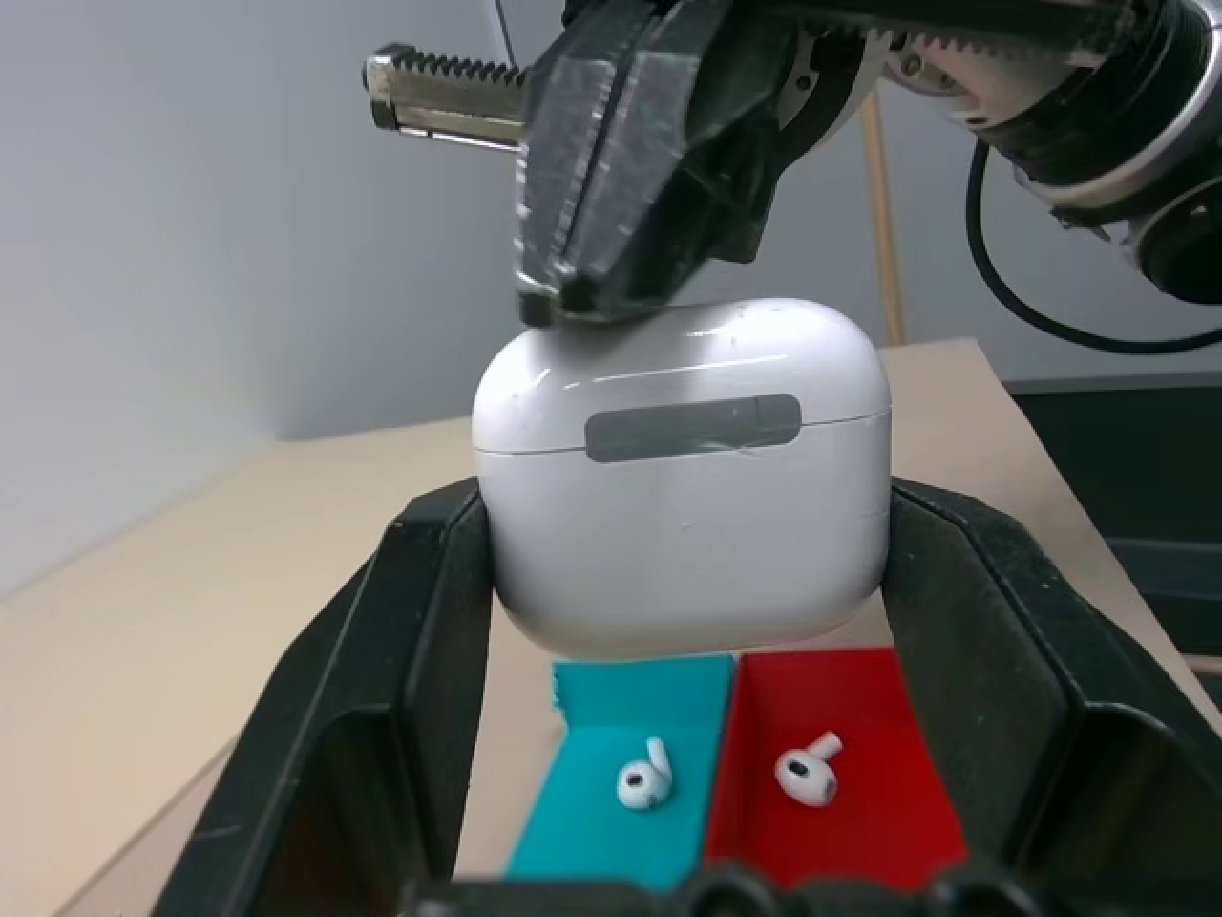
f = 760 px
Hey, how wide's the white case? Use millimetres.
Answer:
48 millimeters
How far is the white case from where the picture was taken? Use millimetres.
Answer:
87 millimeters
